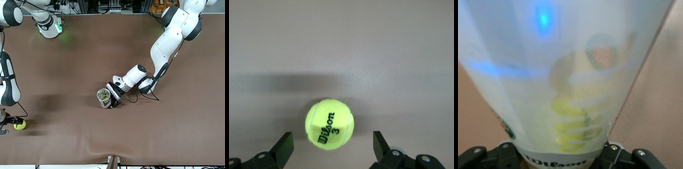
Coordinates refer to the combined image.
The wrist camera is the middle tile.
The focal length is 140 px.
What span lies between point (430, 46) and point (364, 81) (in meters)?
0.128

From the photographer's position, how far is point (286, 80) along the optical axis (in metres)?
0.208

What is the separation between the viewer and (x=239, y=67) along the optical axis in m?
0.202

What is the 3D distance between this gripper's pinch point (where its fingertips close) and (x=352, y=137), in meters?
0.069

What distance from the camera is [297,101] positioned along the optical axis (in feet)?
0.693

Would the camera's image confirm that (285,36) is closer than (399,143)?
Yes

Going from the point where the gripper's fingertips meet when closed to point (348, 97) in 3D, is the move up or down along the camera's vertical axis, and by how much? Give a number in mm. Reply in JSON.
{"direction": "up", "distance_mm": 40}

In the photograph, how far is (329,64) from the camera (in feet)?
0.702

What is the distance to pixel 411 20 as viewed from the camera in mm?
224

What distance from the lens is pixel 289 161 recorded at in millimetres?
213

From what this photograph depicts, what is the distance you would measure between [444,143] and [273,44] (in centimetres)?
33.0

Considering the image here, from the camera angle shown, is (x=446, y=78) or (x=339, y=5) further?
(x=446, y=78)

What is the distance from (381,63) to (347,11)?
3.91 inches

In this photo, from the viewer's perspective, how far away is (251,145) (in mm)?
207

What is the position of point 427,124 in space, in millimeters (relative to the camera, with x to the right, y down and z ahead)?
(147, 68, 232)

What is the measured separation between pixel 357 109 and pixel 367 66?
71mm

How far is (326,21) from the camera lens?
8.32 inches

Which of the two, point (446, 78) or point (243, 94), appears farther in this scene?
point (446, 78)

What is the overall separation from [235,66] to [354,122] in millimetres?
201

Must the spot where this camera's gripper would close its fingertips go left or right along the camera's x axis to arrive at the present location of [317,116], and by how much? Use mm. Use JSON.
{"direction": "left", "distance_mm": 20}

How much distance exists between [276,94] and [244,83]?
4.9cm

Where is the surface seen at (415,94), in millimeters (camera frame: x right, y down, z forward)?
(124, 15, 228)

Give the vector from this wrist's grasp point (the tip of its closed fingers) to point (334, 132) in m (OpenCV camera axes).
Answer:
(0.002, -0.004, -0.002)

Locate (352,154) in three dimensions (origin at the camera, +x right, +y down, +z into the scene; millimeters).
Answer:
(17, 114, 222)

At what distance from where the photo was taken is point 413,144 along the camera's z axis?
0.231 m
